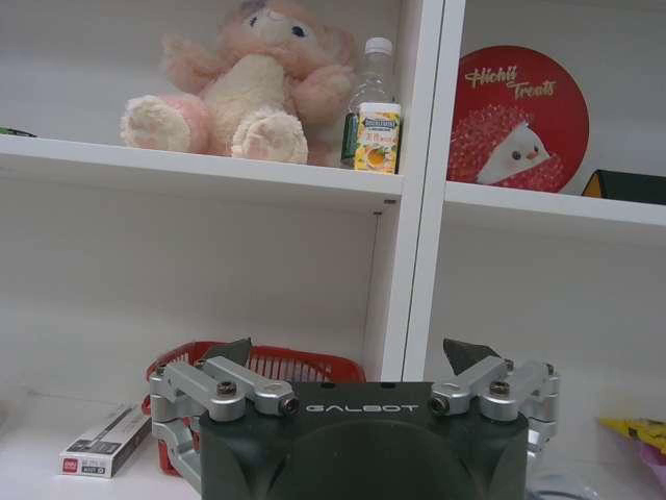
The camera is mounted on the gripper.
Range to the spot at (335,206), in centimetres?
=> 53.8
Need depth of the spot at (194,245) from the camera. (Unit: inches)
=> 24.1
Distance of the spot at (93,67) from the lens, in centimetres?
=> 61.4
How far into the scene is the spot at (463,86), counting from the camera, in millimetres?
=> 528
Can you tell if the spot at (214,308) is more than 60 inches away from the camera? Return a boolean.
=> False
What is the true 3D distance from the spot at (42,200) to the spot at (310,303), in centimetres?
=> 44.1
